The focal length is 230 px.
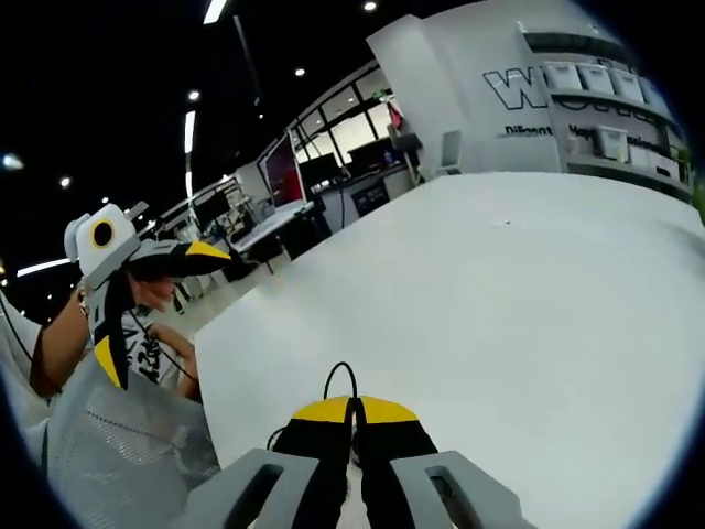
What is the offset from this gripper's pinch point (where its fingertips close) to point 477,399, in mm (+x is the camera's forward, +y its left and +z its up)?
(31, -97, -36)

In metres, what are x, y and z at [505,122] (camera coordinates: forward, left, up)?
(1.455, -1.393, 1.480)

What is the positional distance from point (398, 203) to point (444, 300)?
1.983 feet

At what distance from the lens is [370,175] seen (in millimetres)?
2120

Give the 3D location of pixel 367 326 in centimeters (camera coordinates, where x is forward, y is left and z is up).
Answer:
(29.2, -1.5, -5.7)

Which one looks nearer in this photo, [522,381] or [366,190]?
[522,381]

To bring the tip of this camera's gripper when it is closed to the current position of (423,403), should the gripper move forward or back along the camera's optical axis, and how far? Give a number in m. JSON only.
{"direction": "forward", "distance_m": 0.050}

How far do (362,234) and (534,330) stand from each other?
0.498m

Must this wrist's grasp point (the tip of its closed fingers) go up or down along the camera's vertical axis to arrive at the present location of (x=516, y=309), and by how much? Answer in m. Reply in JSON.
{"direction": "up", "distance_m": 0.031}

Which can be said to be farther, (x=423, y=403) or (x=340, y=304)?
(x=340, y=304)

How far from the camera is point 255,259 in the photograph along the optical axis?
12.039 ft

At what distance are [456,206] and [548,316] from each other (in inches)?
18.01

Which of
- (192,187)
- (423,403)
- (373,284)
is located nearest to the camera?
(423,403)

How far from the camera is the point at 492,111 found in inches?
57.80

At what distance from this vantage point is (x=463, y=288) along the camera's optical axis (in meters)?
0.285

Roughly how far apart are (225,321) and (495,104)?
2.584 m

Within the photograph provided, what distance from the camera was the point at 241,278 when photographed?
11.084 ft

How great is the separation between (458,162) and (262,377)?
7.212 feet

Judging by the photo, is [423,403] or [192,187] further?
[192,187]

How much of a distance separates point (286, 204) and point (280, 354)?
61.9cm

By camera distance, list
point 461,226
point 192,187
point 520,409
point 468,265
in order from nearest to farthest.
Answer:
point 520,409
point 468,265
point 461,226
point 192,187

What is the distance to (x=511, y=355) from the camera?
0.573ft

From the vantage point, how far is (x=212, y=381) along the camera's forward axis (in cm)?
29.2

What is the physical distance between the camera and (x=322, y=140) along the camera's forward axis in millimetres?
3816

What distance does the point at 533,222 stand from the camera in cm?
35.7

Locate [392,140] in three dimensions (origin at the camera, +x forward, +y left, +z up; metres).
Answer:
(2.206, -0.411, 1.554)

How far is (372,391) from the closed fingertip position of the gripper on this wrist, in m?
0.091
